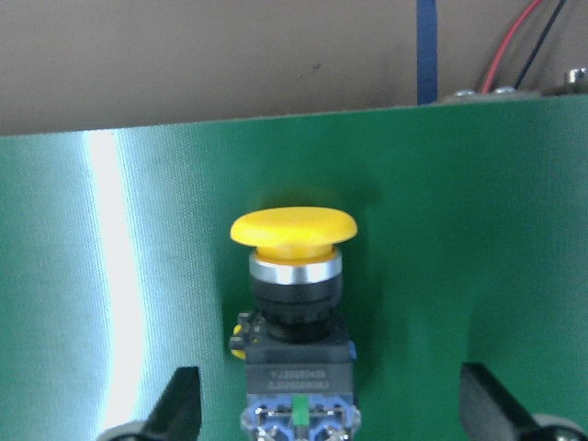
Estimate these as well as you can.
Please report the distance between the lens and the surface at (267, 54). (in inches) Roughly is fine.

9 inches.

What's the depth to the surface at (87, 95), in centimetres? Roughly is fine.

22 centimetres.

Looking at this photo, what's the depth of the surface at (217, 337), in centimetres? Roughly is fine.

16 centimetres.

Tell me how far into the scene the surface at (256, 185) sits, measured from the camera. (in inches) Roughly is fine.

6 inches.

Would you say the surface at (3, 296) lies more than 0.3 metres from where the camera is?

No.

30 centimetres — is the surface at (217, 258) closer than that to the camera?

Yes.

